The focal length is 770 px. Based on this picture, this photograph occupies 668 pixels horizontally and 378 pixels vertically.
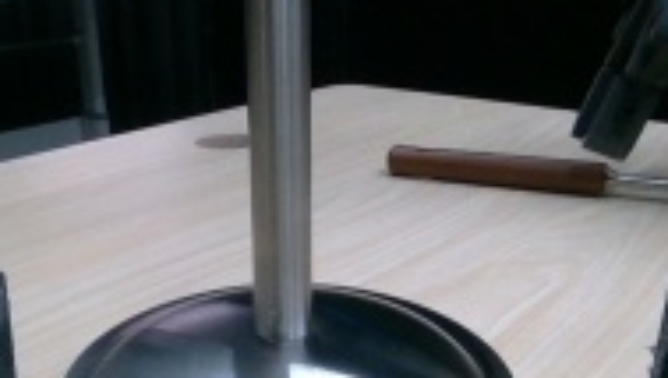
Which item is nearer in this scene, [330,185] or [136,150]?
[330,185]

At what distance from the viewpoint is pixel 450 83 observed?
885mm

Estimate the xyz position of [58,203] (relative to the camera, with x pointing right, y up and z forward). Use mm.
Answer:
(-158, -8, 429)

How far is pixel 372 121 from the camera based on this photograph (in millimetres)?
614

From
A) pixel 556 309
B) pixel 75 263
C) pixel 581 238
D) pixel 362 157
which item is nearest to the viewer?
pixel 556 309

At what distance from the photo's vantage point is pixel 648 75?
16.41 inches

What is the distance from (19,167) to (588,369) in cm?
37.6

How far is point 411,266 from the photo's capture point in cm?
35.0

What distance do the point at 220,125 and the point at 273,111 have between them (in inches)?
14.84

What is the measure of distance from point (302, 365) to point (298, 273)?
3.1 cm

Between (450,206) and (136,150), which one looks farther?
(136,150)

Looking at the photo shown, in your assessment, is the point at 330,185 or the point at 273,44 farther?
the point at 330,185

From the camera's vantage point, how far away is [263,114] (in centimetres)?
24.0

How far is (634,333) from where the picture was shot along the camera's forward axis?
0.294 m

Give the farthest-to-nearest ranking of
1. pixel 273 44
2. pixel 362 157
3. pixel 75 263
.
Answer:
pixel 362 157 > pixel 75 263 > pixel 273 44

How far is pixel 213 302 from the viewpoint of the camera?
0.301 metres

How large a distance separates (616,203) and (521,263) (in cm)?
11.1

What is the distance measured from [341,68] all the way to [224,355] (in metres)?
0.738

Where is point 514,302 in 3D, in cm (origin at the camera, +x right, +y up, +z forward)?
(7.3, -4.7, 31.8)

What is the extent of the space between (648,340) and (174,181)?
0.287 metres

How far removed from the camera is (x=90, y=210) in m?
0.417

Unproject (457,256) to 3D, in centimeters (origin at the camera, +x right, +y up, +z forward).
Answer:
(5.7, -3.2, 36.3)

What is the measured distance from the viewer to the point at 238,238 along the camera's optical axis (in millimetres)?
382
